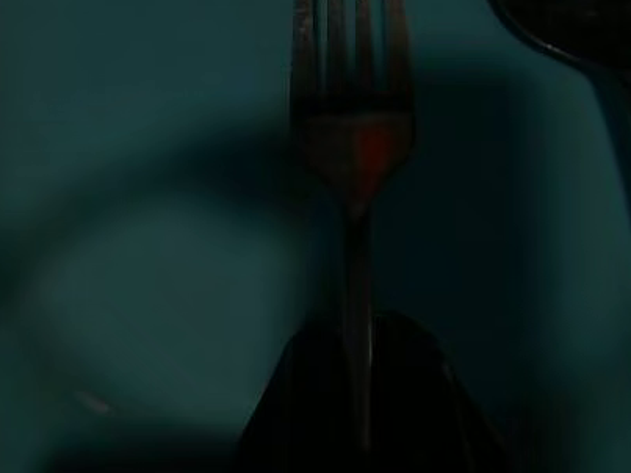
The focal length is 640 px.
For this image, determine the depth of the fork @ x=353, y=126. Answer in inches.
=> The camera is 4.2 in from the fork @ x=353, y=126.
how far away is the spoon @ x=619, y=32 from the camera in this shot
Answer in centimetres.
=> 12.6 cm, roughly.
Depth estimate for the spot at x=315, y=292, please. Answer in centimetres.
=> About 11.7 cm from the camera.
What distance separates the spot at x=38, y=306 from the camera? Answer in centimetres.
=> Close to 11.6 cm.
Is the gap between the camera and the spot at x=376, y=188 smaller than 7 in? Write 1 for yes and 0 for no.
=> 1
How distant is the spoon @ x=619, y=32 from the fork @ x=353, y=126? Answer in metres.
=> About 0.061 m, straight-line.
